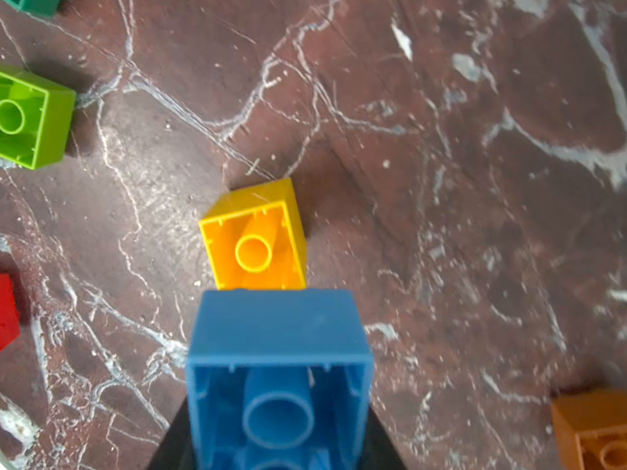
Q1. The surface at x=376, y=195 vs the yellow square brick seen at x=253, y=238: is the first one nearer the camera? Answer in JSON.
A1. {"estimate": false}

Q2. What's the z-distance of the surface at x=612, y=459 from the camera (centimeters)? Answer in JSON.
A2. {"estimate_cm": 19.2}

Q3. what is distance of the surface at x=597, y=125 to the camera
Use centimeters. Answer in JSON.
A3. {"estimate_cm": 16.7}

